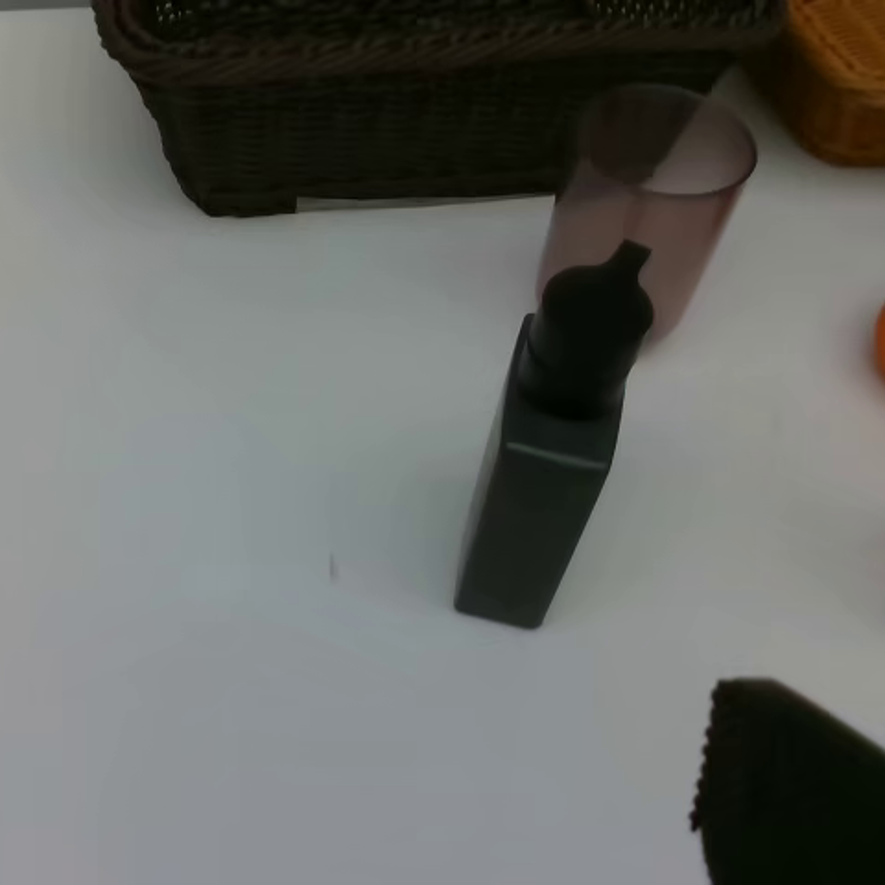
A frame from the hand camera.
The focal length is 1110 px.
In the camera view, which horizontal direction from the gripper is the mauve cup in? Right.
Would a straight-line move of 36 in from the gripper's fingertips be too short to reach the dark basket @ <281, 102>? True or false? False.
If the gripper moves 6 in forward, will its fingertips undershoot the mauve cup? True or false? True.
